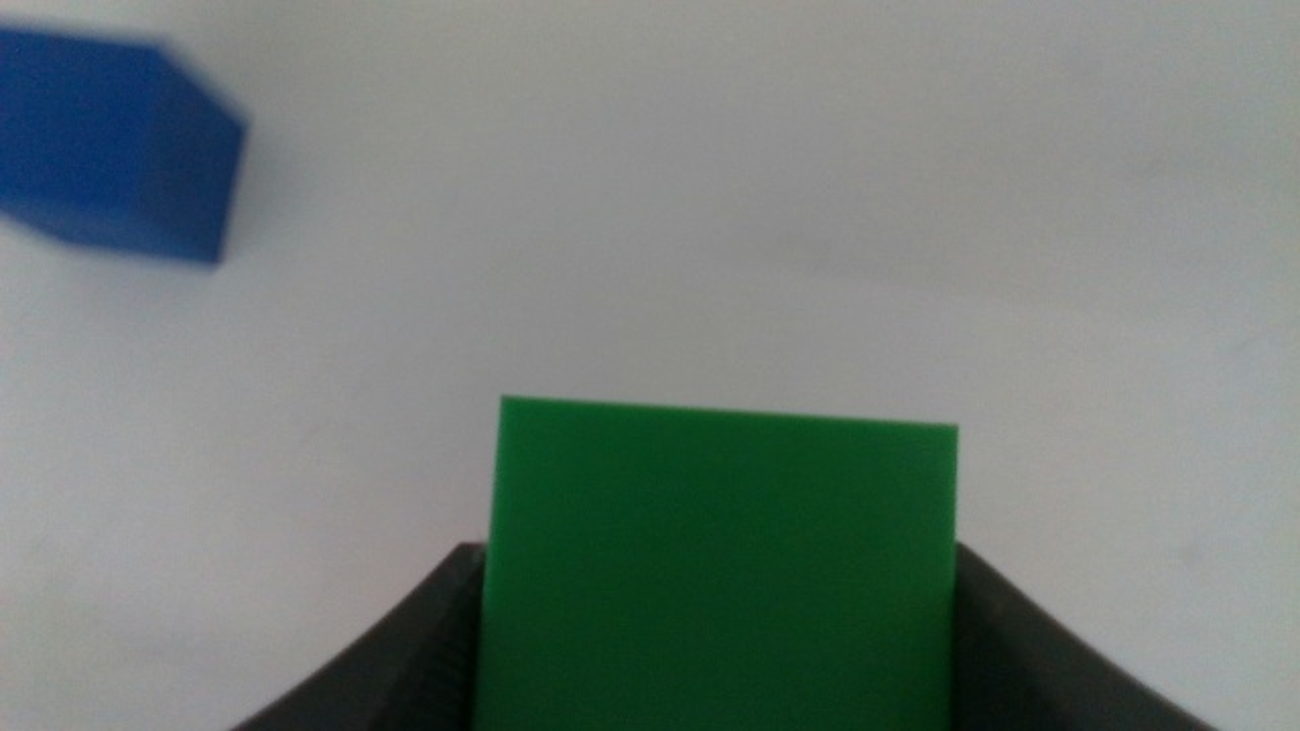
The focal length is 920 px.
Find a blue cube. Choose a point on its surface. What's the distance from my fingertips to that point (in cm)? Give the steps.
Where the fingertips would meet: pixel (693, 617), depth ≈ 11.9 cm
Blue cube: pixel (118, 135), depth ≈ 23.6 cm
Ahead = object depth − fingertip depth = 23.6 − 11.9 = 11.7 cm
Right of the fingertips ≈ -14.0 cm
Down from the fingertips ≈ -9.2 cm
Distance = √(ahead² + right² + down²) = √(11.7² + (-14.0)² + (-9.2)²) = 20.4 cm
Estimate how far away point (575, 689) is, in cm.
10.0
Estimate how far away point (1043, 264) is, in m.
0.282
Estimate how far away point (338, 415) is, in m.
0.271
